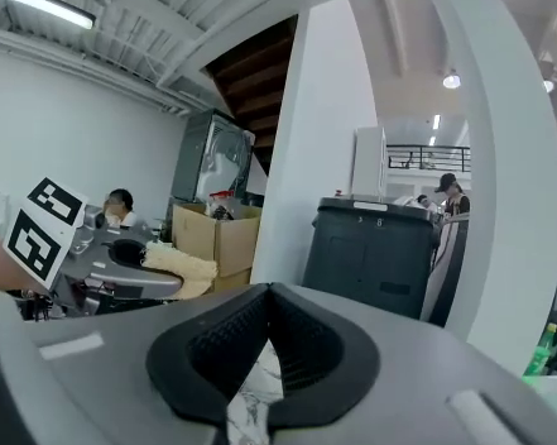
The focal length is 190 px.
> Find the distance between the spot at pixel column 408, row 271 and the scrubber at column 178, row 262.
About 782 mm, straight-line.
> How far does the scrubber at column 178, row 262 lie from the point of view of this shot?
Looks like 206 mm.
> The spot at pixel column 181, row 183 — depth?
Maybe 1582 mm.
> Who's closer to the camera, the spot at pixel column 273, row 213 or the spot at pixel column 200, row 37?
It looks like the spot at pixel column 273, row 213 is nearer.
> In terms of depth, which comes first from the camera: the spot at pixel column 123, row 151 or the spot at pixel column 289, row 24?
Should be the spot at pixel column 289, row 24.
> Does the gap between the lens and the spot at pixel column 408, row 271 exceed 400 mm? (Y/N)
Y
